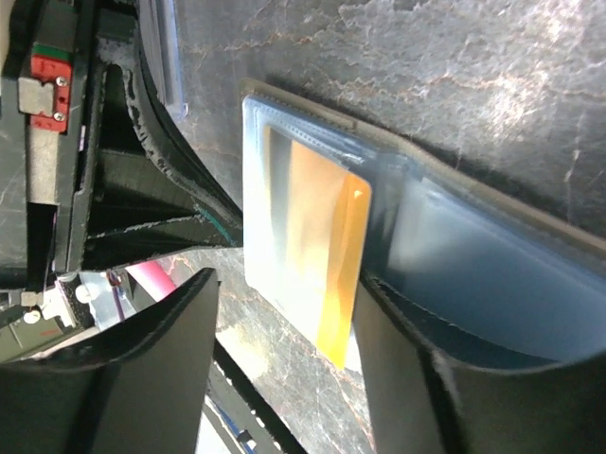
Prompt: In this picture, how far from the camera is point (428, 292)? Measure in cm. A rough figure will do. Tell me briefly.
Response: The depth at point (428, 292) is 13 centimetres.

Prompt: Give me the depth of point (423, 121). Measure in cm. A rough figure will do. Answer in a sentence.
Response: Relative to the camera, point (423, 121) sits at a depth of 11 centimetres.

Prompt: By how much does the camera's distance to point (247, 235) exceed its distance to point (137, 121)? Measure in cm. A rough figure will do. Answer in a sentence.
Response: Relative to the camera, point (247, 235) is deeper than point (137, 121) by 8 centimetres.

Prompt: From the camera, how far is point (32, 268)? Measure in cm. A rough figure will do. Tell me briefly.
Response: From the lens, point (32, 268) is about 14 centimetres away.

Prompt: I want to know how far point (168, 86) is from the camera. Measure in cm. A rough figure will do. Tell me briefly.
Response: The distance from the camera to point (168, 86) is 23 centimetres.

Prompt: Camera-to-point (157, 152) range? Measure in cm. A rough figure will do. Tell me briefly.
Response: From the lens, point (157, 152) is about 13 centimetres away.

